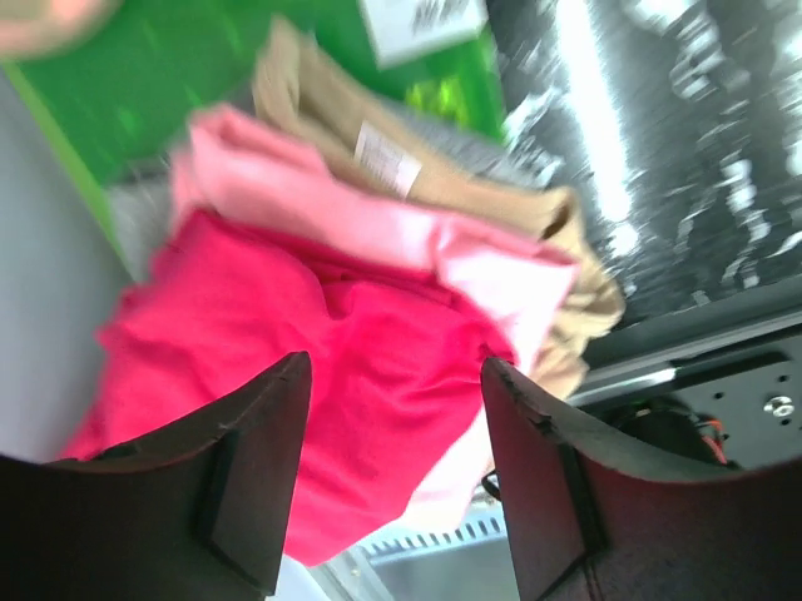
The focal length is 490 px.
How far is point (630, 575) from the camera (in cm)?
6.0
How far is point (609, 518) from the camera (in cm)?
6.1
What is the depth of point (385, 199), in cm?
21.5
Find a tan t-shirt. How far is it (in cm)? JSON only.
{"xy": [439, 182], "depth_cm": 21.9}
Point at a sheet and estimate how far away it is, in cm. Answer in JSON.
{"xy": [125, 113], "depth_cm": 26.6}
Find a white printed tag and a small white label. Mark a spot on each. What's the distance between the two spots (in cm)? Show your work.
White printed tag: at (420, 20), depth ≈ 22.9 cm
Small white label: at (382, 157), depth ≈ 21.3 cm
Offset in the image plane ≈ 7.2 cm
Depth offset = 22.9 - 21.3 = 1.6 cm
Distance = √(offset in the image plane² + depth offset²) = √(7.2² + 1.6²) = 7.4 cm
